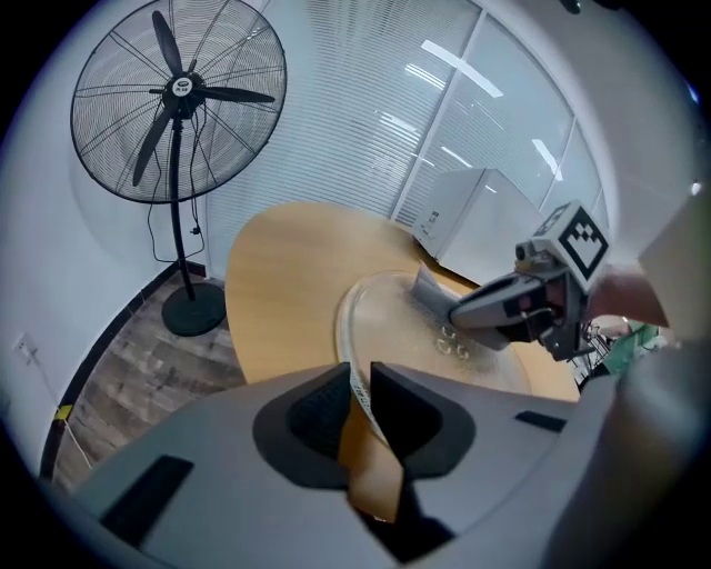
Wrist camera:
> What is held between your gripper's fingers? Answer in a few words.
A flat orange-brown strip or handle
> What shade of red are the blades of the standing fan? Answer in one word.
Black
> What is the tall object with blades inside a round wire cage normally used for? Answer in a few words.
Blowing air to cool a room
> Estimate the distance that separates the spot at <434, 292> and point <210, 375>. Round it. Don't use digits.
Thirty-eight inches.
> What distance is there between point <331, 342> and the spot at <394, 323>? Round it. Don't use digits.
Three inches.
